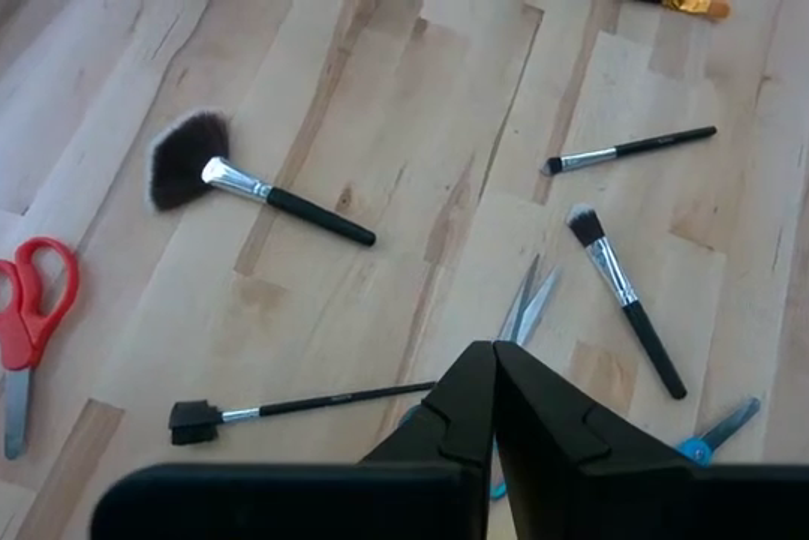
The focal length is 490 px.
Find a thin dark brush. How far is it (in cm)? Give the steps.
Location: (191, 143)
Endpoints: (188, 116), (188, 201)
Apparent size = 201 - 116 = 85 px
Real size ~ 5.7 cm
Distance = focal length * real size / apparent size = 490 * 5.7 / 85 = 32.9 cm
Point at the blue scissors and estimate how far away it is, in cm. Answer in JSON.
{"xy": [700, 447], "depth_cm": 29.5}
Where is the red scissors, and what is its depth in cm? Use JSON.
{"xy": [20, 324], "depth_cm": 27.6}
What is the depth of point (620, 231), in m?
0.331
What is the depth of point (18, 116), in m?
0.311
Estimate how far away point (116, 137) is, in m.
0.313
